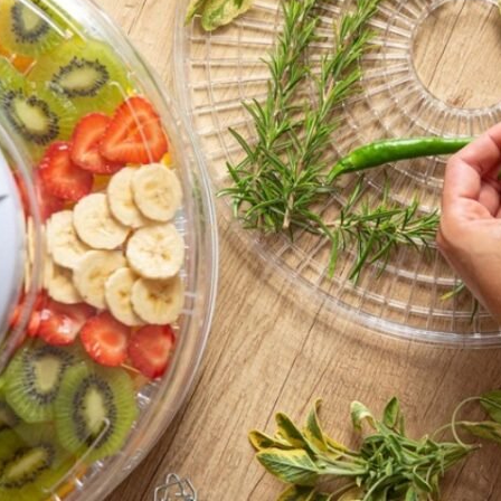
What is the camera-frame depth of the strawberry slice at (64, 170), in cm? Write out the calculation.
Edge pixels: (48, 147), (85, 195)
Real span across the line of sight: about 3.0 cm
Span in pixels = sqrt((85 - 48)^2 + (195 - 147)^2) = 61 px
Focal length: about 1500 px
Depth = focal length * real span / span in pixels = 1500 * 3.0 / 61 = 73.8 cm
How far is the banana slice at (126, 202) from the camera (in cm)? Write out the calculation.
Edge pixels: (123, 168), (133, 229)
Real span across the line of sight: about 3.1 cm
Span in pixels = sqrt((133 - 123)^2 + (229 - 168)^2) = 62 px
Depth = focal length * real span / span in pixels = 1500 * 3.1 / 62 = 75.0 cm
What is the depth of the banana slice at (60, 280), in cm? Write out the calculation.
Edge pixels: (48, 256), (65, 304)
Real span across the line of sight: about 2.5 cm
Span in pixels = sqrt((65 - 48)^2 + (304 - 256)^2) = 51 px
Depth = focal length * real span / span in pixels = 1500 * 2.5 / 51 = 73.5 cm
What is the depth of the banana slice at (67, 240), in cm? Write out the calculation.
Edge pixels: (52, 214), (75, 267)
Real span across the line of sight: about 2.9 cm
Span in pixels = sqrt((75 - 52)^2 + (267 - 214)^2) = 58 px
Depth = focal length * real span / span in pixels = 1500 * 2.9 / 58 = 75.0 cm
